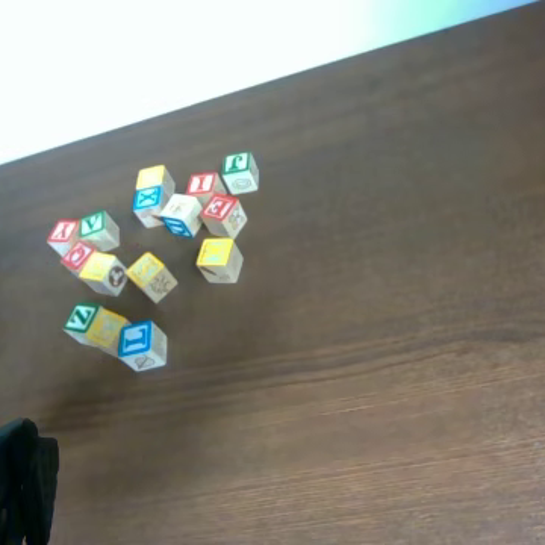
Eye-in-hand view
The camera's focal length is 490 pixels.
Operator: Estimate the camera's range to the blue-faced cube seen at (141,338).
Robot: About 0.420m from the camera.
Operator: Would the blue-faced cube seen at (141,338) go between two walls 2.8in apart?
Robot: Yes
